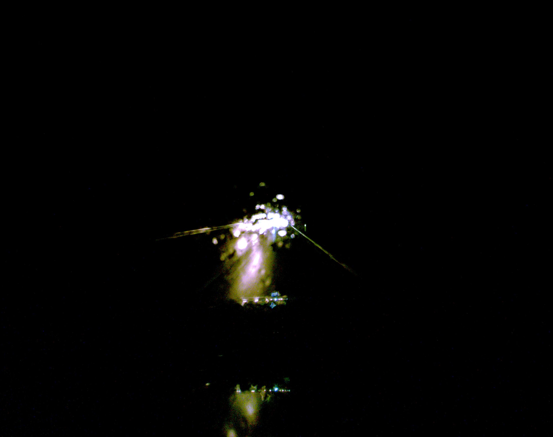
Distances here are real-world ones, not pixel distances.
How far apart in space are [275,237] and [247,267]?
943 cm

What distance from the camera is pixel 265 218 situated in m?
49.9

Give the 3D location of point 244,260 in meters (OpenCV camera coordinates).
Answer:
(-1.27, 1.52, 7.31)

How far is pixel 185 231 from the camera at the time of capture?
1295 cm

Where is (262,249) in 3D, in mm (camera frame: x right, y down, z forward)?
(-833, 1522, 9786)

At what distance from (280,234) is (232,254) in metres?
10.5

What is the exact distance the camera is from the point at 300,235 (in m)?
18.2

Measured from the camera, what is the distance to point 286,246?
36.3 ft

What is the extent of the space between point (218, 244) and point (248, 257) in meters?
4.68

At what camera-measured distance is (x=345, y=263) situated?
6599mm

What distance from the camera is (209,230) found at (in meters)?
17.5

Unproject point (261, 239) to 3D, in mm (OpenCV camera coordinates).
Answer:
(-1335, 1530, 14609)

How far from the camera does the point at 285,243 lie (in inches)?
486

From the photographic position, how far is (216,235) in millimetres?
19756

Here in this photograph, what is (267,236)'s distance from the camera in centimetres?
1677

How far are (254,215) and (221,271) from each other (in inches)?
649

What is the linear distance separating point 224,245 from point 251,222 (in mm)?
11053
